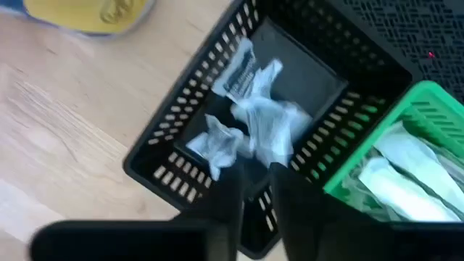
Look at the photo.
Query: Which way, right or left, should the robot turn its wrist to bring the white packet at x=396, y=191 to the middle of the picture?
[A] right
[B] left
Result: A
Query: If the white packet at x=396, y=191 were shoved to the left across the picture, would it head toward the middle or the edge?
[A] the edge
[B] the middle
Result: B
